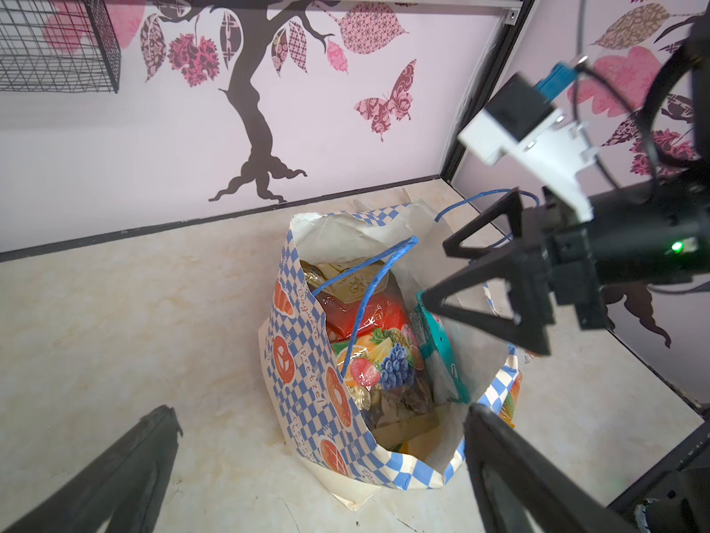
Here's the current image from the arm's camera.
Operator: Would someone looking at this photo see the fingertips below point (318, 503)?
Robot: no
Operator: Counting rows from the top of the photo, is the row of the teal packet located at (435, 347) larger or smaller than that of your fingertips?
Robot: smaller
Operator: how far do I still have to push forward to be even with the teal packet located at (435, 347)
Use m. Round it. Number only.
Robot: 0.23
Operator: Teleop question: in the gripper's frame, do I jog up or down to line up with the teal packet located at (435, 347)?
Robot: down
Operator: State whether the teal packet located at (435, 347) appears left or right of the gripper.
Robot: right
